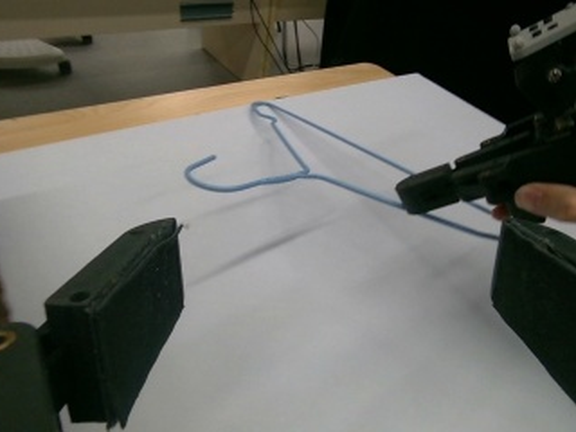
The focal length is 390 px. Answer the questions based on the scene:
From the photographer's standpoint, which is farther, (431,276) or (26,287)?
(431,276)

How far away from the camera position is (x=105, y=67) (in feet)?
5.723

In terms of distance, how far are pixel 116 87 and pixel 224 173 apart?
1485mm

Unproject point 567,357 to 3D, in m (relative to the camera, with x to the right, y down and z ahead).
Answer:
(0.054, 0.027, 0.073)

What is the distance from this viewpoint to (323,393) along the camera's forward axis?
0.243 meters

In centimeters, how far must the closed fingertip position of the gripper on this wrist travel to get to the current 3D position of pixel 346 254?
22.4

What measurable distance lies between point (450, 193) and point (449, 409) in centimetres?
13.9

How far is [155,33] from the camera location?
209.8 cm

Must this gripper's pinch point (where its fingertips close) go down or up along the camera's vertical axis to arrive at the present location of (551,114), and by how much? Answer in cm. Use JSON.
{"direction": "up", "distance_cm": 6.2}

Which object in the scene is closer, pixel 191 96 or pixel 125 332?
pixel 125 332

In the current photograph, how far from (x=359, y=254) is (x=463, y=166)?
113mm

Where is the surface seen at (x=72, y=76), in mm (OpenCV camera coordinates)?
(-899, -584, 1645)

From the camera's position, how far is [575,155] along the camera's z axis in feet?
0.645

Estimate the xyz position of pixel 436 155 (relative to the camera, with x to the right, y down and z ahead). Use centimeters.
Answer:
(18.1, -7.3, 47.0)

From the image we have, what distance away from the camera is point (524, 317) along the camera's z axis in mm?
85

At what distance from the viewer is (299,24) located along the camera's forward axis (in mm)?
1879

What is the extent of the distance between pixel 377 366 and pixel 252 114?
330mm

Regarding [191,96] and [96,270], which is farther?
[191,96]

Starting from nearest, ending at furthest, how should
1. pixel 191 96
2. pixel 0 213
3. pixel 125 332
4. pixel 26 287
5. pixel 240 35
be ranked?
pixel 125 332, pixel 26 287, pixel 0 213, pixel 191 96, pixel 240 35

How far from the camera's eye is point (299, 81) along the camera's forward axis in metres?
0.602

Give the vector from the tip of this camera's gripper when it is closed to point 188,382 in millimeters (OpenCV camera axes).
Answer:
(-73, 93, 124)

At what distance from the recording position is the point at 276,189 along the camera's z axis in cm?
38.2

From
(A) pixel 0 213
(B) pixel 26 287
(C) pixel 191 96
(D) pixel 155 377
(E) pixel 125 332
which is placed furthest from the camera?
(C) pixel 191 96

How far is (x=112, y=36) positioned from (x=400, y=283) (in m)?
2.168

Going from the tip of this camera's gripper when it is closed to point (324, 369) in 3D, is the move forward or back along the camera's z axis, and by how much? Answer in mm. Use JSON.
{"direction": "forward", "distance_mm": 141}

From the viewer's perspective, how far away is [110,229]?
0.317 metres

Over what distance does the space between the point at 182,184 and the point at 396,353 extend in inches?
9.31
